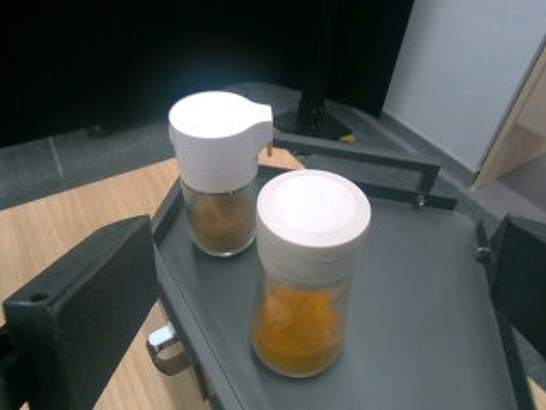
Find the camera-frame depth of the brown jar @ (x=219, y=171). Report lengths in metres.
Around 0.276 m
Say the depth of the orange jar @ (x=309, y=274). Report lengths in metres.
Around 0.197 m
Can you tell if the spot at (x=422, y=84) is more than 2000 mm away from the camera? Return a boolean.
False
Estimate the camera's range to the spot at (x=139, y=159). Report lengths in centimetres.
Around 158.9 cm
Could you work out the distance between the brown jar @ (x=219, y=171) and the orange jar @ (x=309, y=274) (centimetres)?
Around 11.6 cm
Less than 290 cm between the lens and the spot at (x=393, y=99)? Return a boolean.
True
